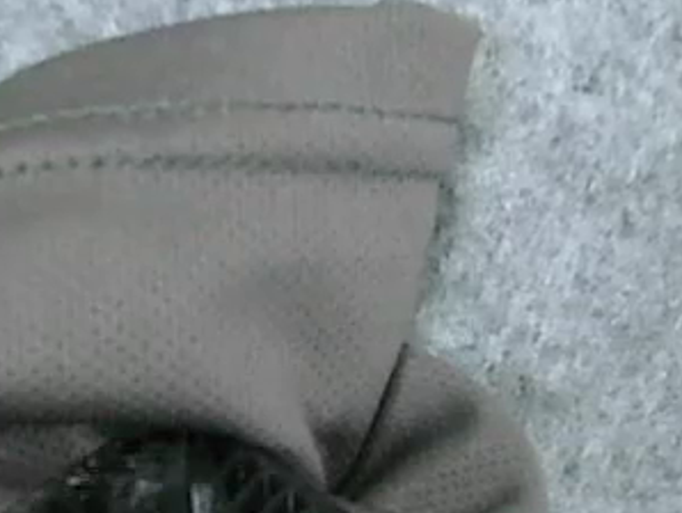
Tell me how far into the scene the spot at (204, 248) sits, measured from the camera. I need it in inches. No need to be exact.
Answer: 5
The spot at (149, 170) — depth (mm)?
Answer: 124
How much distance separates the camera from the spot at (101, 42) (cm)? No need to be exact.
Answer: 13
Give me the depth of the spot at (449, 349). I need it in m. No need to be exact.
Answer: 0.15
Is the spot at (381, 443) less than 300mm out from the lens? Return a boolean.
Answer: true
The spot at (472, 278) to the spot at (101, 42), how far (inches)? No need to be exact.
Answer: 2
